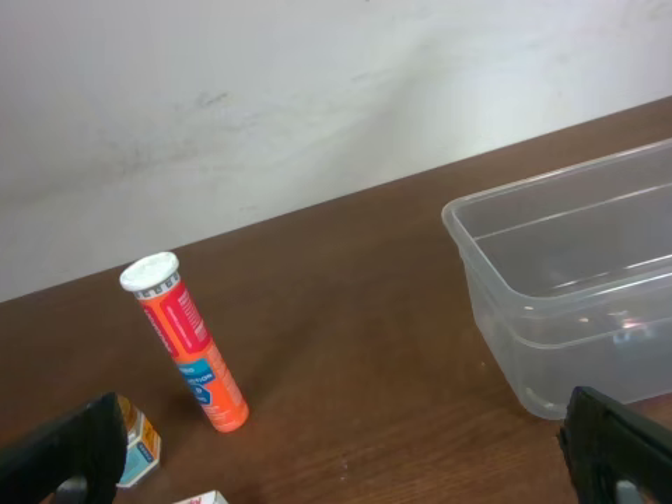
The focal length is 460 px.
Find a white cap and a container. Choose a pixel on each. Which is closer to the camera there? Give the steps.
White cap: at (156, 266), depth ≈ 26.4 cm
Container: at (629, 249), depth ≈ 34.8 cm
Comparison: 26.4 < 34.8
Answer: white cap
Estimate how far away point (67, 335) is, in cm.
50.2
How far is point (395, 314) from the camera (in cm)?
39.0
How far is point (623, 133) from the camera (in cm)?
57.9
